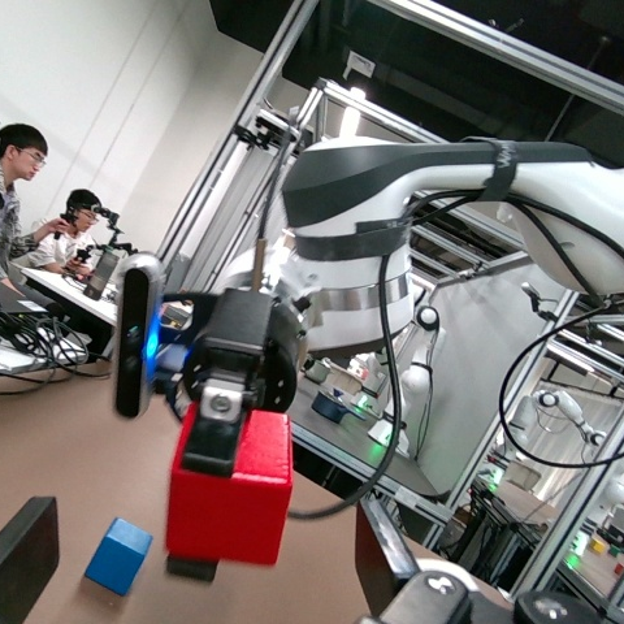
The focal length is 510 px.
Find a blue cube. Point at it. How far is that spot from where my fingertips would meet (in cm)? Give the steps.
Where the fingertips would meet: at (209, 508), depth ≈ 16.4 cm
Blue cube: at (120, 557), depth ≈ 51.7 cm
Ahead = object depth - fingertip depth = 51.7 - 16.4 = 35.3 cm
Right of the fingertips ≈ -11.4 cm
Down from the fingertips ≈ 18.5 cm
Distance = sqrt(ahead^2 + right^2 + down^2) = sqrt(35.3^2 + (-11.4)^2 + 18.5^2) = 41.5 cm
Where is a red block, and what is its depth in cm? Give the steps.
Location: (233, 488)
Edges: (169, 486), (291, 499)
Size in the image = sqrt((291 - 169)^2 + (499 - 486)^2) = 123 px
Actual size ≈ 5.7 cm
Depth = focal length * actual size / size in the image = 510 * 5.7 / 123 = 23.6 cm
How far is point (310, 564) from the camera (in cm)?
82.7
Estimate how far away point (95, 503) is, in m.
0.666
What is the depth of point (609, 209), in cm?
40.4
